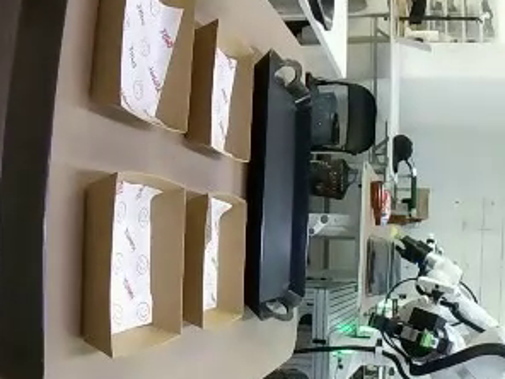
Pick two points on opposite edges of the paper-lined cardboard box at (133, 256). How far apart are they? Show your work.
Physical size ≈ 15.6 cm
Endpoints: (131, 353), (136, 173)
Size in pixels = √((136 − 131)² + (353 − 173)²) = 180 px
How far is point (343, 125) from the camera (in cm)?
367.2
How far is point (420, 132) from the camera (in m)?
4.853
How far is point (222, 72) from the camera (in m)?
0.712
